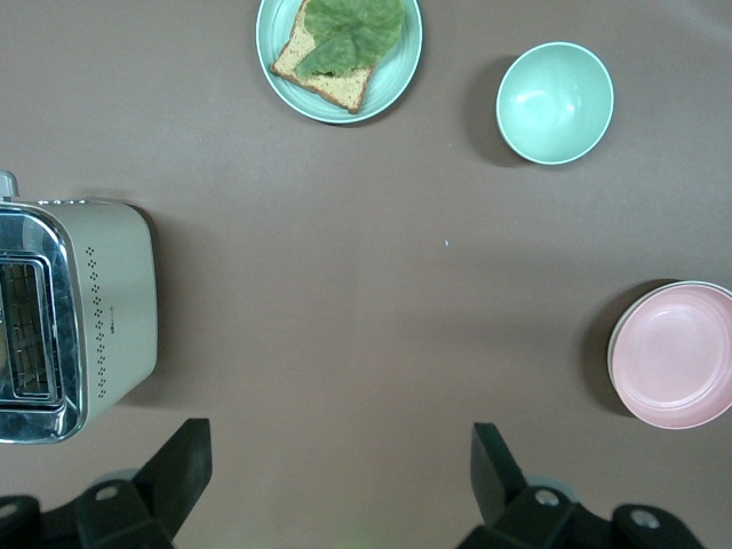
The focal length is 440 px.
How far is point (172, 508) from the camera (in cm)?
12.4
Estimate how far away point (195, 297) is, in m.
0.61
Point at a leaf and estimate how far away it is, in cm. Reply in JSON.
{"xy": [355, 33], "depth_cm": 51.6}
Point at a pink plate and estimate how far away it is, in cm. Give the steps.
Position in the image: (669, 355)
Edge pixels: (670, 285), (670, 428)
Span in the image = 428 - 285 = 143 px
True span ≈ 19.6 cm
Distance = focal length * true span / span in the image = 440 * 19.6 / 143 = 60.3 cm
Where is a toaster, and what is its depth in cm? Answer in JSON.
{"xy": [77, 268], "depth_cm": 43.5}
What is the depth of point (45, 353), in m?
0.45
